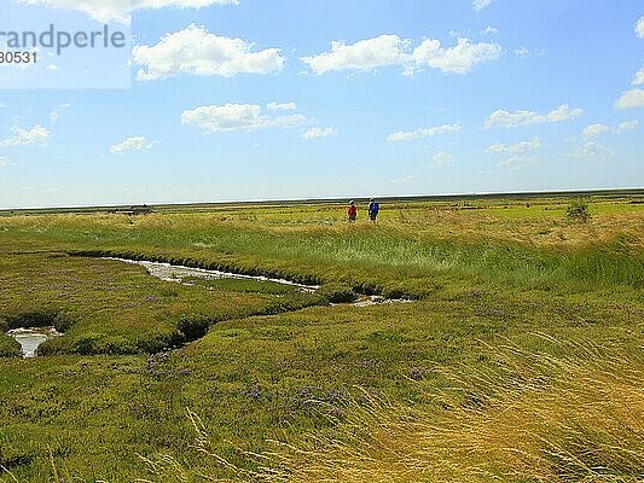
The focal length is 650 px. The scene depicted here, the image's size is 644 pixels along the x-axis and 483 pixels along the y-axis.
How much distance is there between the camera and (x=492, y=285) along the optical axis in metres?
24.5

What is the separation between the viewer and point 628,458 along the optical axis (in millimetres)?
5124

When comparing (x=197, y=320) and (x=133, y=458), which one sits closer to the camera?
(x=133, y=458)

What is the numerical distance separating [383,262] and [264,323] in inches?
528

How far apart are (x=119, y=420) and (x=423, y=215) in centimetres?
6360

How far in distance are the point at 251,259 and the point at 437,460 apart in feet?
109

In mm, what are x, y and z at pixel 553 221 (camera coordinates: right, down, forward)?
(22870, -1962, 64683)

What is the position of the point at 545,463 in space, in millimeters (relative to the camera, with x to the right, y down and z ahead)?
(1764, 1751, 5177)

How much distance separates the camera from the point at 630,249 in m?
24.0

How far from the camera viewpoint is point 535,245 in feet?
94.2

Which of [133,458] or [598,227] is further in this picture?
[598,227]

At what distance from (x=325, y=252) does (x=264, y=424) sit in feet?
86.8

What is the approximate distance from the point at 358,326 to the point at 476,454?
40.0 feet

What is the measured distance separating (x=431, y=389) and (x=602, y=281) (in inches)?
579

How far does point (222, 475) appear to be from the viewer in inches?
310

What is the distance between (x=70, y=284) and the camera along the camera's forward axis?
29.5 m

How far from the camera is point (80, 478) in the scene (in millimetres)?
8055

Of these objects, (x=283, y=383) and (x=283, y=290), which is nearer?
(x=283, y=383)

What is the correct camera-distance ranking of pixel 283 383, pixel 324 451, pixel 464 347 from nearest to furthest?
1. pixel 324 451
2. pixel 283 383
3. pixel 464 347

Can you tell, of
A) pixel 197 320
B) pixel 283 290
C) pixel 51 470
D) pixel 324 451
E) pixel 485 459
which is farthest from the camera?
pixel 283 290

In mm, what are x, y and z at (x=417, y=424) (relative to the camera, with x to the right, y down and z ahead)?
(887, 1702, 6077)

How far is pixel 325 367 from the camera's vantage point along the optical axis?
13.2 m

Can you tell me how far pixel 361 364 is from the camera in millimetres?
13335
